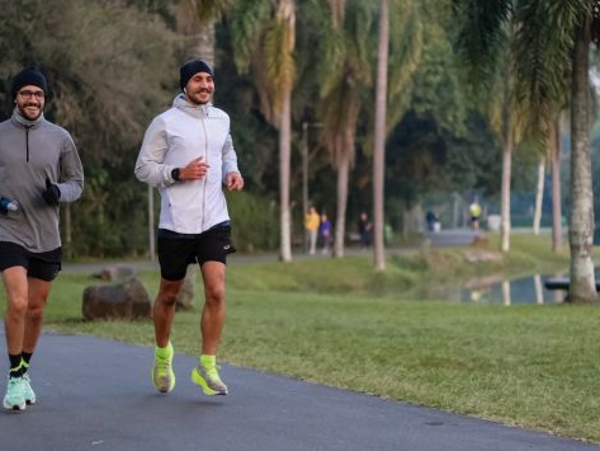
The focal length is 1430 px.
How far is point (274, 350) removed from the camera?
14.4 m

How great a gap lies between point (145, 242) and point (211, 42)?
28302 mm

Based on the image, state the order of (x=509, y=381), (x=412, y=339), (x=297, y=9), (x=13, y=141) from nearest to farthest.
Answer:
(x=13, y=141) → (x=509, y=381) → (x=412, y=339) → (x=297, y=9)

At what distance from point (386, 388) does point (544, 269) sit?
170 feet

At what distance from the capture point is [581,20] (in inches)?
936

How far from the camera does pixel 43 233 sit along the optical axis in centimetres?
879

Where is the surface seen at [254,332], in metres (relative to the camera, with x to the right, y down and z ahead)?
(-0.56, 1.31, 17.56)

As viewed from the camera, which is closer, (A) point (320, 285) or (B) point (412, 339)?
(B) point (412, 339)

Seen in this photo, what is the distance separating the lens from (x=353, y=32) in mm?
46487

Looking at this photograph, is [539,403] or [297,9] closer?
[539,403]

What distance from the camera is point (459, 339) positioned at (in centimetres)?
1642

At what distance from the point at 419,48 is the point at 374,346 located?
3031 cm

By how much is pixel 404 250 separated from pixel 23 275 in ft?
179

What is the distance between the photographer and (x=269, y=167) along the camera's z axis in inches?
2439

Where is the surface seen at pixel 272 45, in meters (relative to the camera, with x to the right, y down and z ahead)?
(-0.83, -5.33, 42.36)

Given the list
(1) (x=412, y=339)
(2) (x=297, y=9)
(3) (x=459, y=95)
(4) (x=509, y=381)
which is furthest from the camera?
(3) (x=459, y=95)

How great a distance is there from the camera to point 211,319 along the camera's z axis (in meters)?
9.24

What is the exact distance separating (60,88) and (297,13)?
1365cm

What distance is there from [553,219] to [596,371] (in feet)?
192

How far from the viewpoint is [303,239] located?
2579 inches

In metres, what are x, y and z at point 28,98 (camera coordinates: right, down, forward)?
(-1.65, -0.77, 8.68)

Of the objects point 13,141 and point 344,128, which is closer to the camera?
point 13,141

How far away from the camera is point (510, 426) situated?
336 inches
